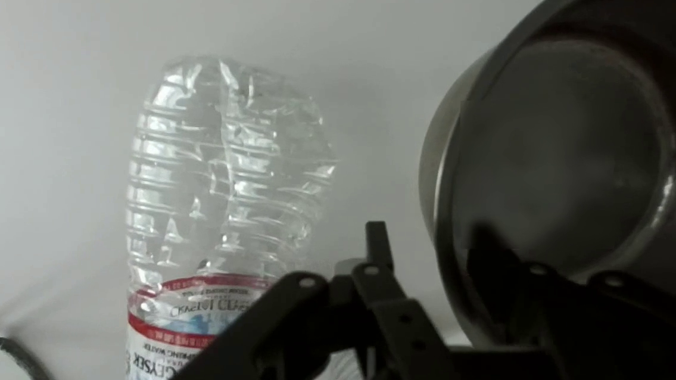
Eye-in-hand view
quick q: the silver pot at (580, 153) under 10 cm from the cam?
no

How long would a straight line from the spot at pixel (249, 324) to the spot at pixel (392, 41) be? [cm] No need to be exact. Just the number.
15

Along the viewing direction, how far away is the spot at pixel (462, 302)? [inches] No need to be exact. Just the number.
5

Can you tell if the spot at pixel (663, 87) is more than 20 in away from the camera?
no

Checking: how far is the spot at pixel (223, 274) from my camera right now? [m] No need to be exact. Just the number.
0.17

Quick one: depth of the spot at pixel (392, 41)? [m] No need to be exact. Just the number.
0.20

